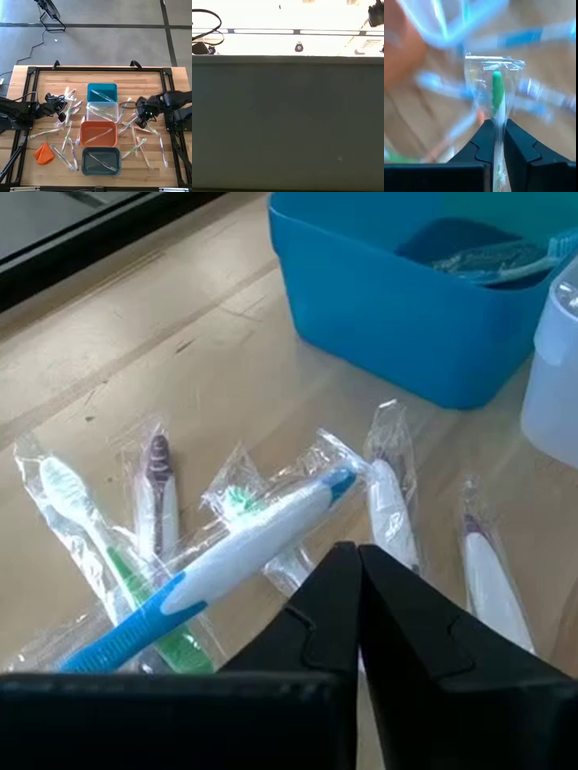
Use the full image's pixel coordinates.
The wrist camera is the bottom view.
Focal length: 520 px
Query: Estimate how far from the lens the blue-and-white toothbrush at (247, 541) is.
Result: ~15.5 cm
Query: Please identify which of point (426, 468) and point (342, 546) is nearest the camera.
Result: point (342, 546)
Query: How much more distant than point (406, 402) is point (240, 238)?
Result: ~10.6 cm
